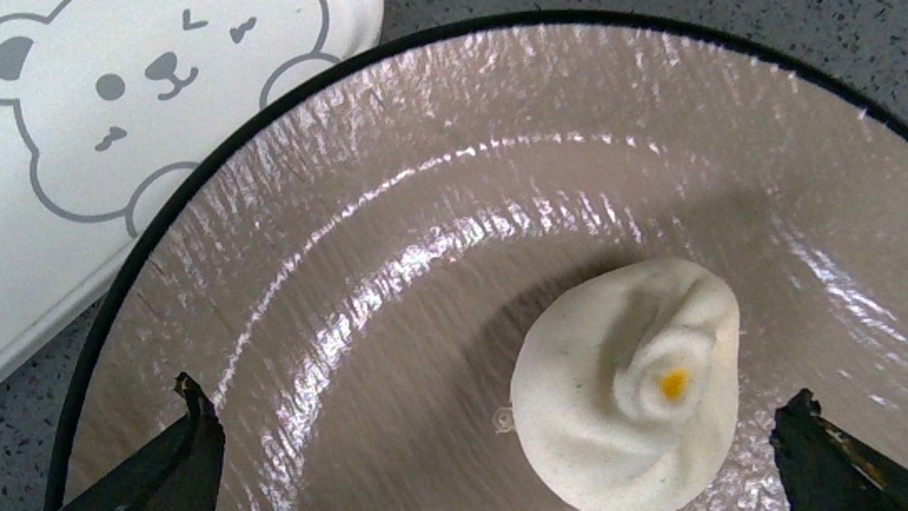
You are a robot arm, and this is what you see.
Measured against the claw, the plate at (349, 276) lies left.
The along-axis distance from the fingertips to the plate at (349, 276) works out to 0.066m.
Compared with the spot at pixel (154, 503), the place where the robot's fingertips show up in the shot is higher.
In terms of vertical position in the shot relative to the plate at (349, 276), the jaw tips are further down.
